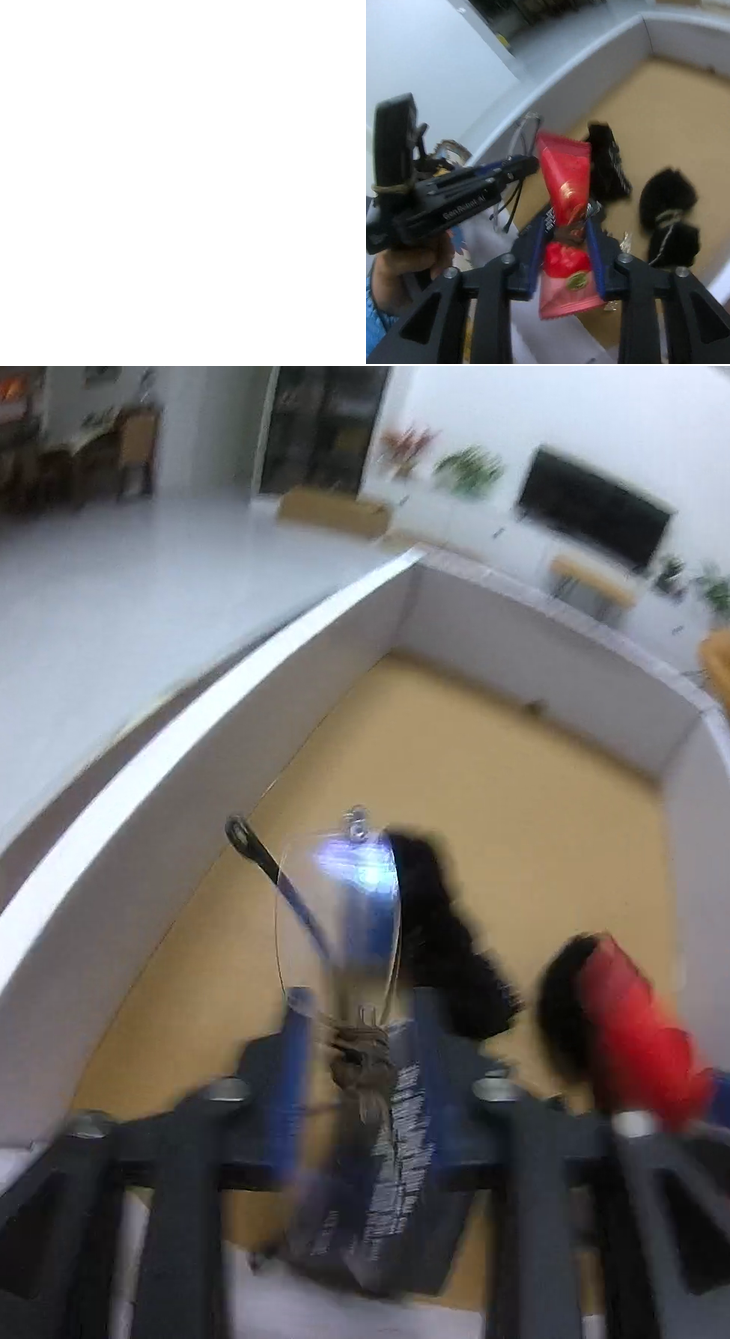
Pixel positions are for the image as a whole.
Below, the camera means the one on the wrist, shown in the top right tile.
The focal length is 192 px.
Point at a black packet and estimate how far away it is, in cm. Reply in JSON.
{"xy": [607, 164], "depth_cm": 22.6}
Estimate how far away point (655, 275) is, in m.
0.068
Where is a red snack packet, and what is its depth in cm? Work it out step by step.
Position in the image: (565, 176)
Edges: (544, 179), (590, 179)
Size in pixels = 590 - 544 = 46 px
Actual size ≈ 2.9 cm
Depth = focal length · actual size / size in pixels = 192 · 2.9 / 46 = 12.1 cm
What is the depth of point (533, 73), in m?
2.168
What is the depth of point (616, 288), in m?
0.063
